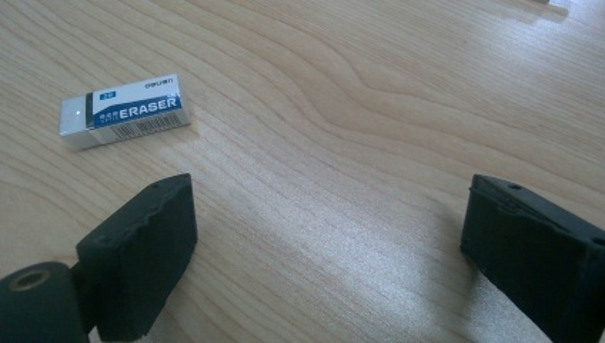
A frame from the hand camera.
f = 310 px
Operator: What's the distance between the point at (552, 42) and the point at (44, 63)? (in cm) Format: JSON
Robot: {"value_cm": 23.2}
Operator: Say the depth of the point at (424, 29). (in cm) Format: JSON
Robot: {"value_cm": 14.8}
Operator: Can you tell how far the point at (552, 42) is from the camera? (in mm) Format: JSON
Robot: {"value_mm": 144}
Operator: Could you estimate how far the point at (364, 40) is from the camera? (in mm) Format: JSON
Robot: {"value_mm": 144}
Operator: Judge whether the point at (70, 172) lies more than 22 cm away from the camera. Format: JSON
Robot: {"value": false}
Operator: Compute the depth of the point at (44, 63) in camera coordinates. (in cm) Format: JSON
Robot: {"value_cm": 13.7}
